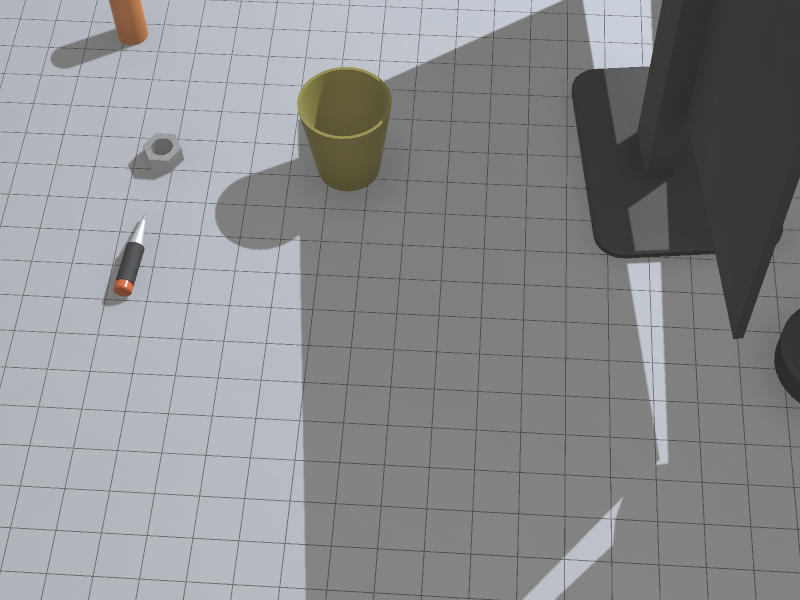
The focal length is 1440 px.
> which is nearer, the cup located at (345, 114) or the monitor located at (732, 134)
[A] the cup
[B] the monitor
B
> What is the depth value of the marker located at (131, 261)?
[A] 1.27m
[B] 0.78m
[C] 2.08m
A
> I'd like the distance from the camera to the spot at (318, 133).
[A] 0.58m
[B] 1.25m
[C] 0.85m
B
> Tell me the distance between the camera and the spot at (769, 244).
[A] 4.97m
[B] 1.03m
[C] 10.92m
[D] 2.26m
B
> What distance is there between the spot at (318, 133) and the cup located at (345, 114)?
[A] 0.09m
[B] 0.04m
[C] 0.06m
A
